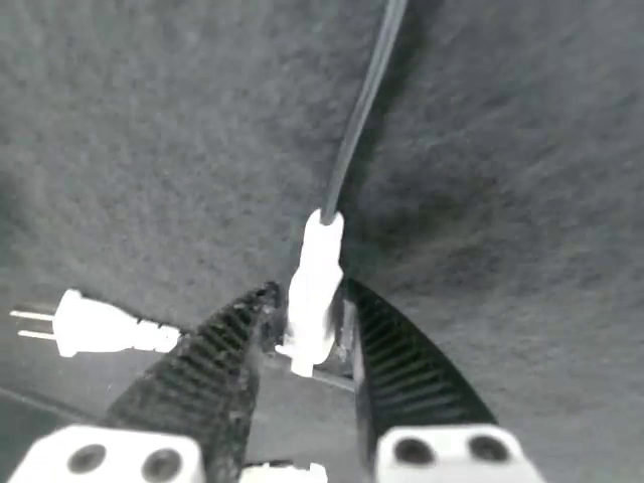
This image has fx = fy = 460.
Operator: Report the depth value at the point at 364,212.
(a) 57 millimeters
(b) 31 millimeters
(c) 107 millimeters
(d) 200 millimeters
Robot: c
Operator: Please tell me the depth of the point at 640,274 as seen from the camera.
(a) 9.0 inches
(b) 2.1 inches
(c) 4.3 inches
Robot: c
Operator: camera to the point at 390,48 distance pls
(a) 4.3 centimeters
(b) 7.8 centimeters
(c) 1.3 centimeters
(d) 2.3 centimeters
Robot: b
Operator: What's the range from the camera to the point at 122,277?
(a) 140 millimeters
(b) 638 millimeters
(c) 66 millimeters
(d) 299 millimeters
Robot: a
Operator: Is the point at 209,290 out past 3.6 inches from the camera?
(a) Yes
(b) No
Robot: a
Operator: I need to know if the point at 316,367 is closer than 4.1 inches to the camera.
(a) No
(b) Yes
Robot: a
